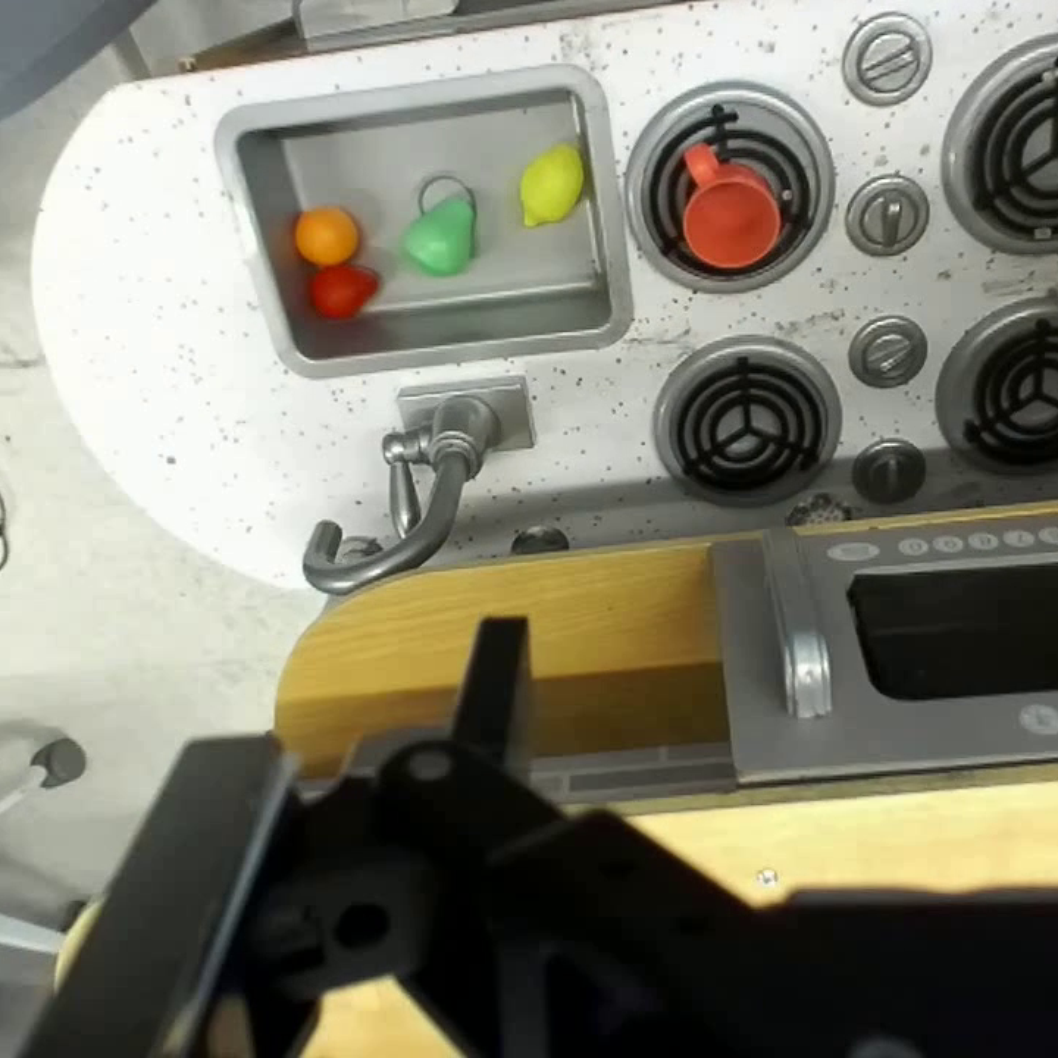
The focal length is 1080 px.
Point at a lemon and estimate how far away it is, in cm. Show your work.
Pixel: (553, 182)
Edges: (547, 150), (558, 221)
Apparent span = √((558 − 547)² + (221 − 150)²) = 72 px
Real span ≈ 4.6 cm
Distance = focal length × real span ÷ apparent span = 1080 × 4.6 ÷ 72 = 69.0 cm
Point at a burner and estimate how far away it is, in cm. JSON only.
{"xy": [822, 193], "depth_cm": 67.2}
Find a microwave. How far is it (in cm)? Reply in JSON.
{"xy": [998, 634], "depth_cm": 45.5}
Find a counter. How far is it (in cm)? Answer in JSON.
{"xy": [132, 296], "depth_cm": 73.5}
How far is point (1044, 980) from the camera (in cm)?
8.6
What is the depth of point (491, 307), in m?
0.773
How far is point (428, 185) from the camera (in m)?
0.745
